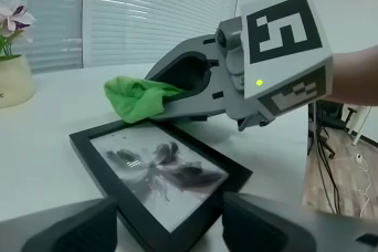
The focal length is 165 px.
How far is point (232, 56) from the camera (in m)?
0.140
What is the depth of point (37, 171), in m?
0.121
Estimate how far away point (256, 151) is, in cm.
18.9
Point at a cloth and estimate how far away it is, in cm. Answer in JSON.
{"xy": [133, 97], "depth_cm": 17.9}
